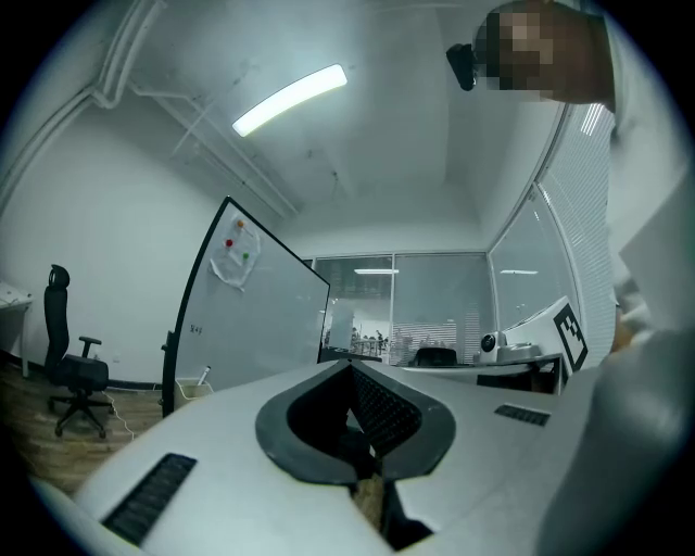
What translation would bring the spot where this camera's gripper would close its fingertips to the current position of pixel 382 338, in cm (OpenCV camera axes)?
(43.0, 67.7, 181.4)

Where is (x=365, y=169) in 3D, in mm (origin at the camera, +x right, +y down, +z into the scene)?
(292, -1749, 2333)

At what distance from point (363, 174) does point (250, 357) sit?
2.83 meters

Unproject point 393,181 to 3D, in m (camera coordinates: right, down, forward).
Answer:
(0.785, -1.644, 2.479)

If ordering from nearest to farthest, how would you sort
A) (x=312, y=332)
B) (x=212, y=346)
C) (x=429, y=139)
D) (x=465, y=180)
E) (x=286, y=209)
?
(x=212, y=346) → (x=312, y=332) → (x=429, y=139) → (x=465, y=180) → (x=286, y=209)

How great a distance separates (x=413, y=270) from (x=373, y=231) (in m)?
0.87

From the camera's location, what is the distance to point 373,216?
8.336 feet

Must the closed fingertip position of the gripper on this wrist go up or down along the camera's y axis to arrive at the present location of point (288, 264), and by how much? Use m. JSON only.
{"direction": "up", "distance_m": 0.146}

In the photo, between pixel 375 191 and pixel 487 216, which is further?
pixel 375 191

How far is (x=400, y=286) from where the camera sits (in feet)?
6.74

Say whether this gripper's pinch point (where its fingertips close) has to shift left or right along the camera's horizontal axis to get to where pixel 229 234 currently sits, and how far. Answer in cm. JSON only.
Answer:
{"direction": "left", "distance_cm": 50.8}

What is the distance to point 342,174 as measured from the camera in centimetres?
238.3

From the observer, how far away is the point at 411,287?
6.574 feet

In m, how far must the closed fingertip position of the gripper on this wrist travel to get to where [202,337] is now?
0.69

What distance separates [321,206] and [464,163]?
2.59m

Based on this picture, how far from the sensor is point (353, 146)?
1.97 metres

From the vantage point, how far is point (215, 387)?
49.6 cm

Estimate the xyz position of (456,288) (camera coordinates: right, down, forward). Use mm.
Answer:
(1354, 116, 1809)

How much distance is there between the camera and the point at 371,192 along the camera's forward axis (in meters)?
2.72

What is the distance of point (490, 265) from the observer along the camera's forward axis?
5.524ft

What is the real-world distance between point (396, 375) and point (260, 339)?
0.89 m

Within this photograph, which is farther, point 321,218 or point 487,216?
point 321,218

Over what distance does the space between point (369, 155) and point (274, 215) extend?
2.34 meters

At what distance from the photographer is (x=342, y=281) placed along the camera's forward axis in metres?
2.36

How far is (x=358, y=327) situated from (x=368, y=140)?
2.56 metres

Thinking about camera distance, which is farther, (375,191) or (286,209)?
(286,209)

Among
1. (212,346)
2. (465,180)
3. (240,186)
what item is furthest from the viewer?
(240,186)
